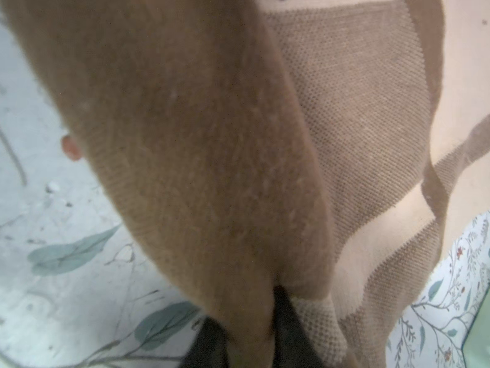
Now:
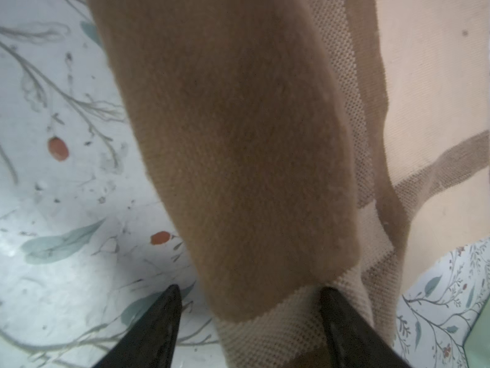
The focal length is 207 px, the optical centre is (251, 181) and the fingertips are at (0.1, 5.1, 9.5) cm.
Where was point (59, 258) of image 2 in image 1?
[69, 268]
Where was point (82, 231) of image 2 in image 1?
[95, 238]
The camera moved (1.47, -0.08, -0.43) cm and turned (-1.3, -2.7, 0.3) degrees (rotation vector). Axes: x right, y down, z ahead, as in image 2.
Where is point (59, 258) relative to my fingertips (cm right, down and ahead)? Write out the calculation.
Match in image 1: (69, 268)
Lens distortion: small
With the camera's turn undone = (69, 268) rotated by (1.3, 2.7, -0.3) degrees = (88, 260)
Parallax in x = 88 - 59 = 29 px
Pixels from centre = 88 - 251 = -163 px
Depth = (focal length * move right - pixels from centre * move ahead) / parallax = (207 * 1.47 - (-163) * (-0.43)) / 29 = (304.29 - 70.09) / 29 = 234.2 / 29 = 8.1 cm
Right of the camera: about -7.5 cm
Down from the camera: about 2.8 cm
Offset = (right, down, depth) - fingertips = (-7.5, 2.8, 8.1) - (0.1, 5.1, 9.5) = (-7.6, -2.3, -1.4) cm
Is that point where the fingertips would close? no
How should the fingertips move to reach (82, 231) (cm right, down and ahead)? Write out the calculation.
Match in image 1: (95, 238)
Lens distortion: small
With the camera's turn undone = (95, 238) rotated by (1.3, 2.7, -0.3) degrees = (111, 232)
Parallax in x = 111 - 82 = 29 px
Pixels from centre = 111 - 251 = -140 px
Depth = (focal length * move right - pixels from centre * move ahead) / parallax = (207 * 1.47 - (-140) * (-0.43)) / 29 = (304.29 - 60.2) / 29 = 244.09 / 29 = 8.4 cm
Right of the camera = (x - centre x) * depth / focal length = (82 - 251) * 8.4 / 207 = -6.9 cm
Down from the camera = (y - centre y) * depth / focal length = (231 - 181) * 8.4 / 207 = 2.0 cm
Offset = (right, down, depth) - fingertips = (-6.9, 2.0, 8.4) - (0.1, 5.1, 9.5) = (-7.0, -3.1, -1.1) cm
Is that point where the fingertips would close? no
